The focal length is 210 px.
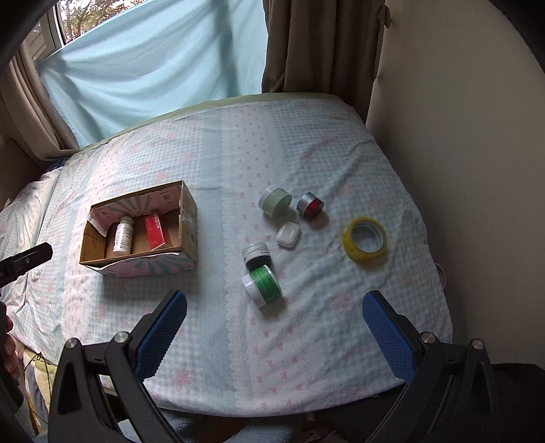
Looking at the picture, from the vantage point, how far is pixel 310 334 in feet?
1.21

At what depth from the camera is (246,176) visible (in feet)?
1.79

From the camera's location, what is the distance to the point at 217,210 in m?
0.51

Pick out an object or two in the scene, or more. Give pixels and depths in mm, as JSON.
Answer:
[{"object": "yellow tape roll", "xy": [365, 239], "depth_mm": 455}, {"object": "pale green jar", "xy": [275, 201], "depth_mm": 442}, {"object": "silver lid", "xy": [306, 204], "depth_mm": 457}, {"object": "white rounded case", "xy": [289, 234], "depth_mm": 458}, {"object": "white lid", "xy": [252, 291], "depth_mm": 361}, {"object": "bed", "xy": [307, 358], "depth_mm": 348}]

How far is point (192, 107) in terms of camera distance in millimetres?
729

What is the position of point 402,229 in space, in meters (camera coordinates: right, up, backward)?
(0.323, 0.011, -0.454)

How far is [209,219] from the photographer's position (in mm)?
501

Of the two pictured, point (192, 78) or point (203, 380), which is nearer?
point (203, 380)

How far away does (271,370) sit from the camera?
34.0cm

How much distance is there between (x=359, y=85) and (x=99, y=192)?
114.0 cm

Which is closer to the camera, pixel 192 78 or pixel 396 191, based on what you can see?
pixel 396 191

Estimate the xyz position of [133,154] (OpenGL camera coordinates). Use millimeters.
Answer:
(-536, 301, -626)

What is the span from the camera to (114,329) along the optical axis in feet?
1.20

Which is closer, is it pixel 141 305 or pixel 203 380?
pixel 203 380

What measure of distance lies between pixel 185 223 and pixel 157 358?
1.202 ft

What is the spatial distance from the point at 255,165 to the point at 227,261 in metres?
0.28

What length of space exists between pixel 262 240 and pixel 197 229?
0.16 metres

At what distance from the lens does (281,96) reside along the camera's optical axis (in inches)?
28.53
